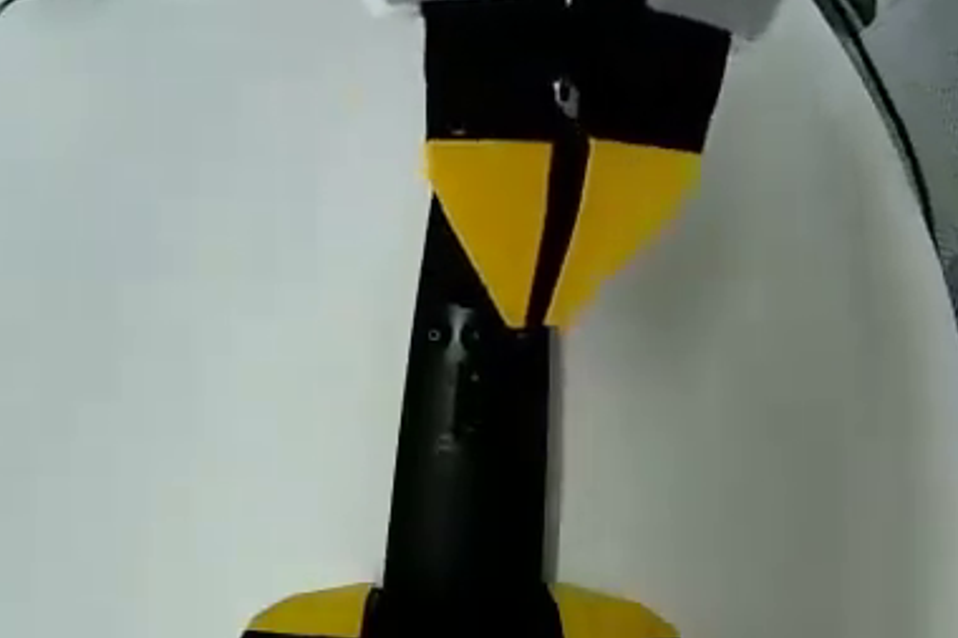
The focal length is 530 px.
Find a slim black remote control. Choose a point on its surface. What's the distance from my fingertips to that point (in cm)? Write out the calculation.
Where the fingertips would meet: at (456, 521), depth ≈ 12.4 cm
Slim black remote control: at (465, 457), depth ≈ 12.7 cm
Forward = object depth - fingertip depth = 12.7 - 12.4 = 0.3 cm
Right of the fingertips ≈ 0.2 cm
Down from the fingertips ≈ -1.6 cm
Straight-line distance = √(forward² + right² + down²) = √(0.3² + 0.2² + (-1.6)²) = 1.6 cm
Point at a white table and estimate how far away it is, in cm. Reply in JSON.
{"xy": [86, 306], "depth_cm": 16.9}
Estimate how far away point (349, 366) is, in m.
0.154
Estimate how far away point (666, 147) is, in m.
0.081
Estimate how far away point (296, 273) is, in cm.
17.0
